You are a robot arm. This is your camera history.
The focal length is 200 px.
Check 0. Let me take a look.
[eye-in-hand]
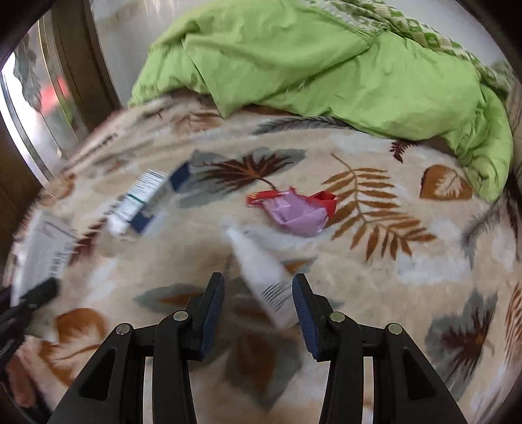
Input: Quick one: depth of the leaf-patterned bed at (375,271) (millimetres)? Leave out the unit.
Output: 157
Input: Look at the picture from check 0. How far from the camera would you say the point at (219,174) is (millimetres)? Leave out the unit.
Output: 246
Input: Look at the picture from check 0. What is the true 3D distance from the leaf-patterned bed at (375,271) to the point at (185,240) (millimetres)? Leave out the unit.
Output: 187
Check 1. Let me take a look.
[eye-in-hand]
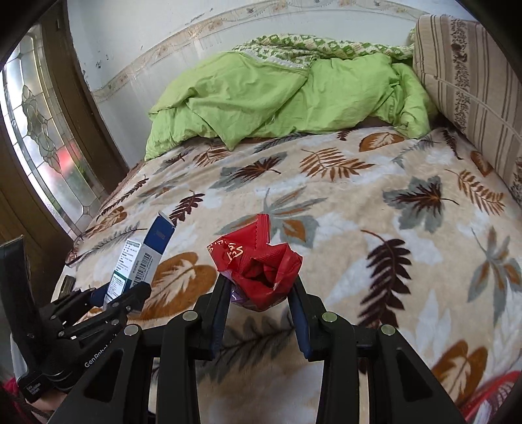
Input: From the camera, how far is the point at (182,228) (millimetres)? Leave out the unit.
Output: 354
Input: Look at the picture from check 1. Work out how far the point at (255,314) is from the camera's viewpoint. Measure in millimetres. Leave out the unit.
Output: 202
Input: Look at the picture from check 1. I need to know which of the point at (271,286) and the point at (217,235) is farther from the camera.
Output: point at (217,235)
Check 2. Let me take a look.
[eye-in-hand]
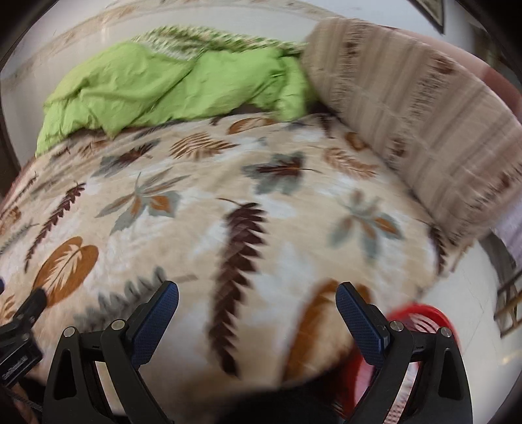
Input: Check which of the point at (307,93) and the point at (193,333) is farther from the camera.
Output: point at (307,93)
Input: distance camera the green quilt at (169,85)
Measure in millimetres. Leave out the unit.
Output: 461
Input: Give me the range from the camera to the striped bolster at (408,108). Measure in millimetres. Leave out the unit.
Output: 298
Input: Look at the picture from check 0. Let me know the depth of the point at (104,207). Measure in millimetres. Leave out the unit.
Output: 232
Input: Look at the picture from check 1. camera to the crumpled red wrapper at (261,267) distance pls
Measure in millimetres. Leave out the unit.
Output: 111
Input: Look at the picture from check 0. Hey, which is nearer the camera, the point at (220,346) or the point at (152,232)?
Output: point at (220,346)
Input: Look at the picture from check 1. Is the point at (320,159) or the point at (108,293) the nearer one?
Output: point at (108,293)
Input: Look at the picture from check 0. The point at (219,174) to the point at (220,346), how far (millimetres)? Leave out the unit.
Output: 195
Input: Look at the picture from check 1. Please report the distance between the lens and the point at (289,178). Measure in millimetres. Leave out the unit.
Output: 381
